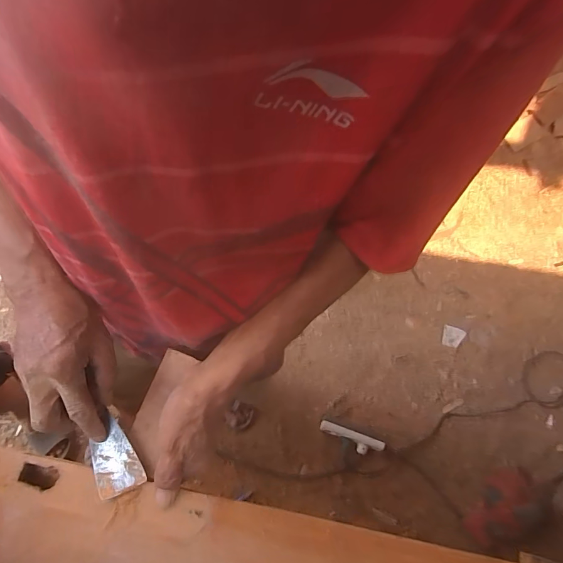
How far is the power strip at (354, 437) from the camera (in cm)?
115.6
